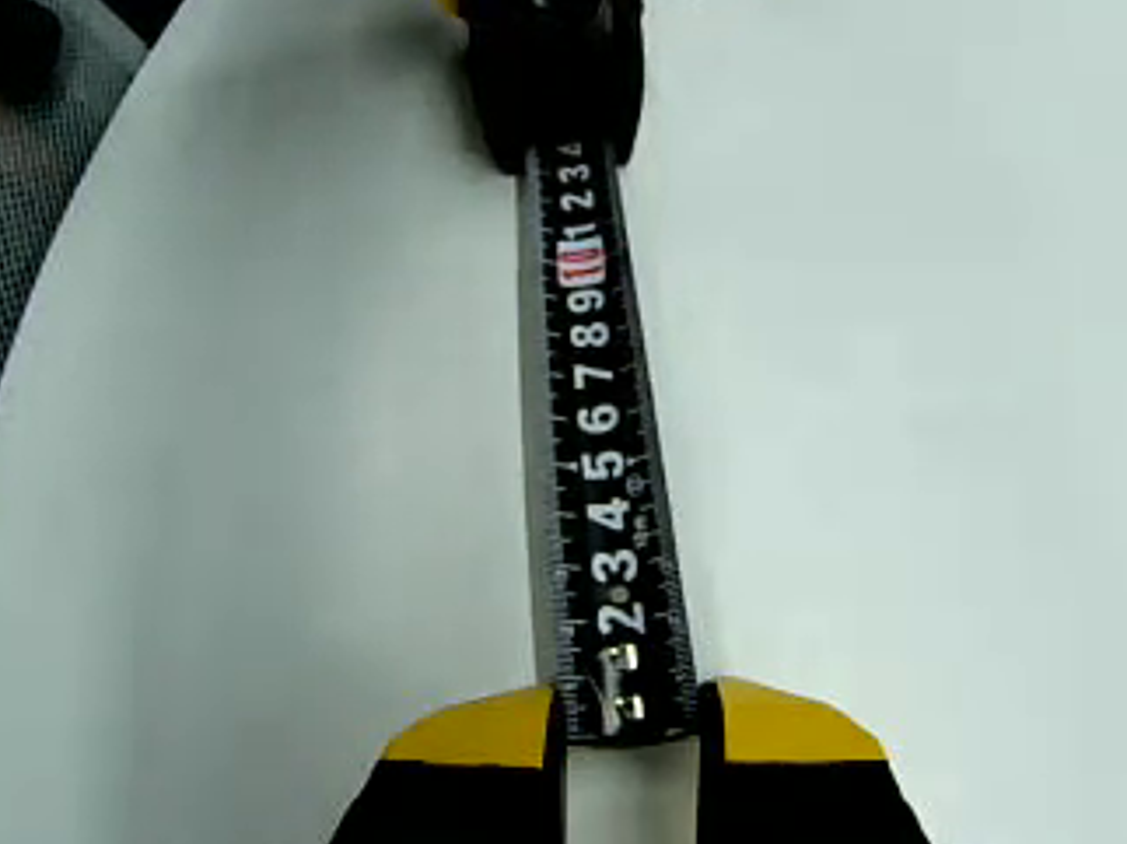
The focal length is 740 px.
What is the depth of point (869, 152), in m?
0.198
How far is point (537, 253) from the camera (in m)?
0.175
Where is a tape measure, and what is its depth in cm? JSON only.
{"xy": [614, 569], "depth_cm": 12.9}
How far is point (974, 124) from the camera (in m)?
0.204
